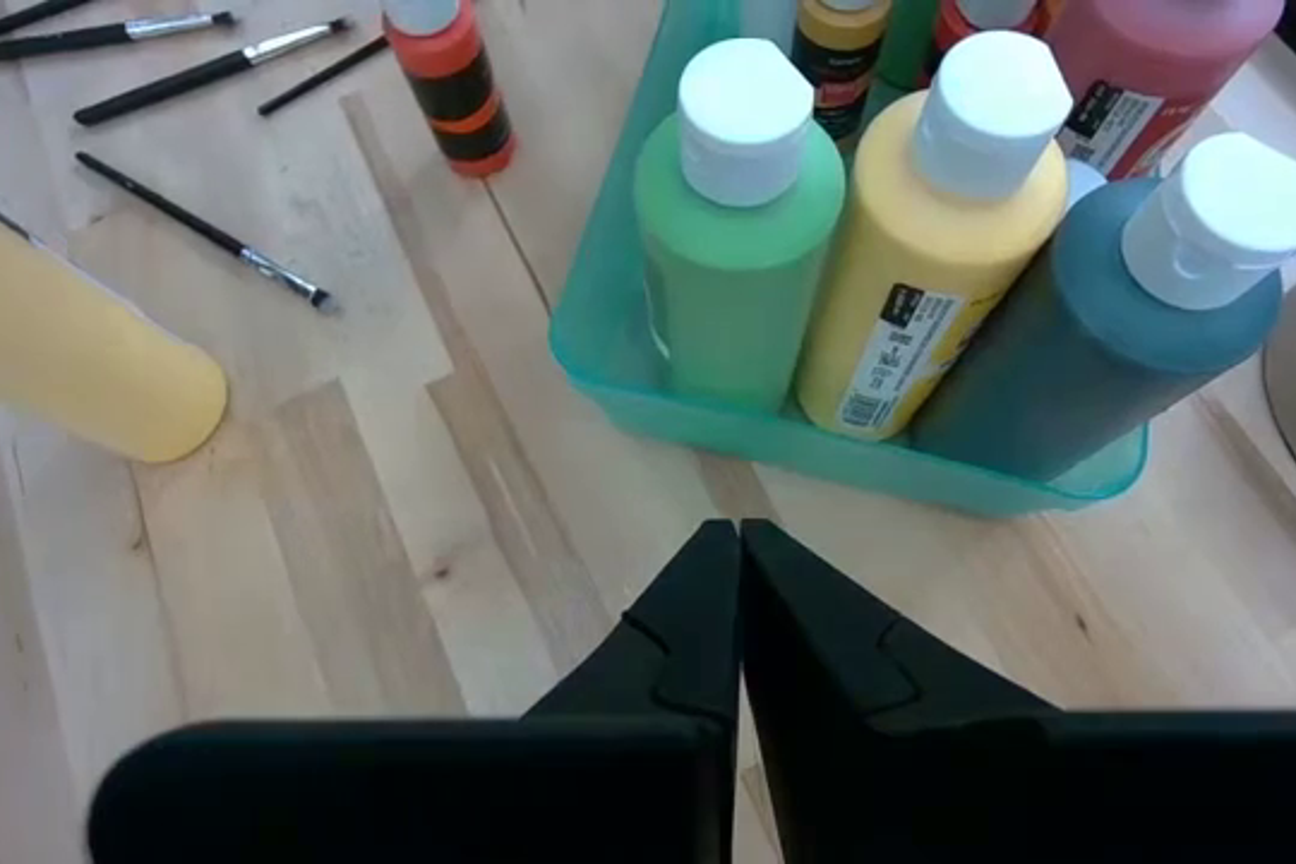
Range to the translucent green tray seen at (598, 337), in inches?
About 11.5 inches.
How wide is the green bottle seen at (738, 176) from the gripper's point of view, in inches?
It measures about 1.7 inches.
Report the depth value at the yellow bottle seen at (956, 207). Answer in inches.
I'd say 6.7 inches.
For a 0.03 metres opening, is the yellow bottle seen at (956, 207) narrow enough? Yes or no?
no
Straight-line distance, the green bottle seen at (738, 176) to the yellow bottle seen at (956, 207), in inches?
About 2.0 inches apart.
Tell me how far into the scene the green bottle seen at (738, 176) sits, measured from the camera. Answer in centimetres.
Looks like 15.9 centimetres.
